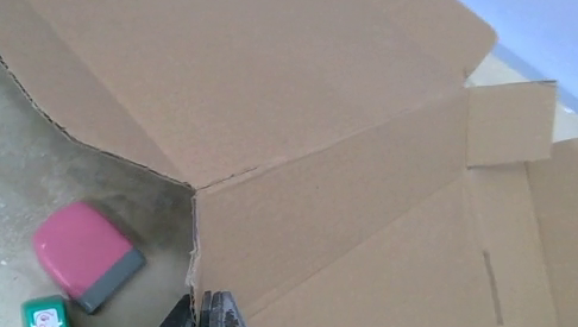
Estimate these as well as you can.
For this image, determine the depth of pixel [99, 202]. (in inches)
About 11.5 in from the camera.
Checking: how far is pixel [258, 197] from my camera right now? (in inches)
The depth is 8.0 in.
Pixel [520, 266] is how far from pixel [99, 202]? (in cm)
About 30.2 cm apart.
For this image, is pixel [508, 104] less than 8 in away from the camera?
No.
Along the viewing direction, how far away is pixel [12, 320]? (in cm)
It's roughly 25.1 cm from the lens.
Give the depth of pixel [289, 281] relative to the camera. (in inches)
The camera is 8.6 in from pixel [289, 281].
